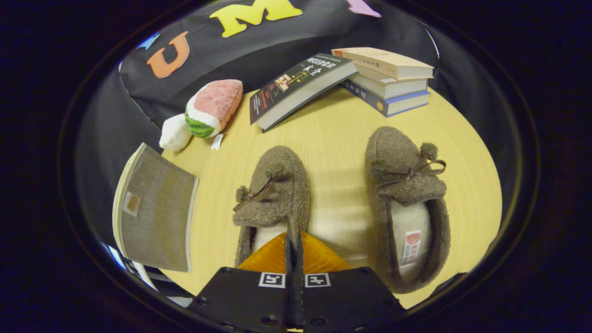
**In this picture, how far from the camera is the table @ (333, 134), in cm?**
26.5 centimeters

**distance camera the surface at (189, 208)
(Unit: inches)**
10.1 inches

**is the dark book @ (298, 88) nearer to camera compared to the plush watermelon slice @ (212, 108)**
yes

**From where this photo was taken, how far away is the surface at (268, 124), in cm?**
31.5 centimeters

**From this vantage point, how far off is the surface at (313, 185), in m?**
0.215 meters

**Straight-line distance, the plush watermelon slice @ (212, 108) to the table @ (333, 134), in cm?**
32.1 centimeters

